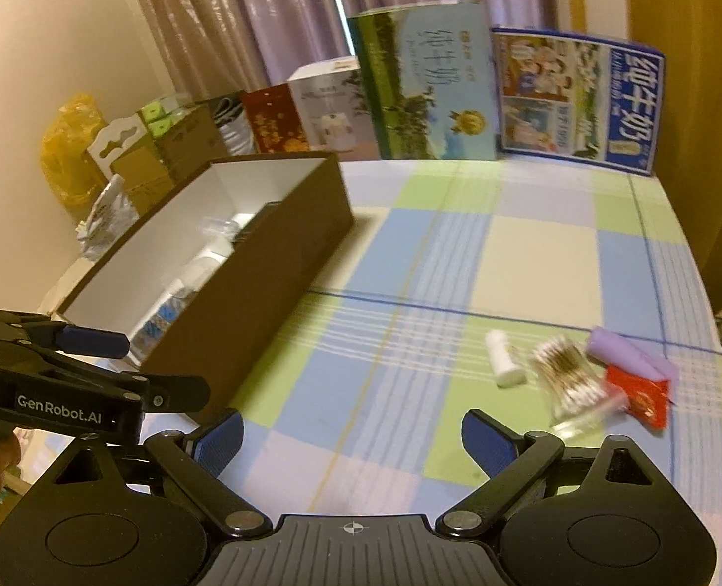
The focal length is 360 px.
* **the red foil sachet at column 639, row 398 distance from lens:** 23.4 cm
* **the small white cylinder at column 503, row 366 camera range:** 29.2 cm
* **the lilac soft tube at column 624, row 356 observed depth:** 26.8 cm
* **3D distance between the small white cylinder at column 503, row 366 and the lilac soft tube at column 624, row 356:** 11.9 cm
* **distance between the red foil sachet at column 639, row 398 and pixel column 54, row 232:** 194.6 cm
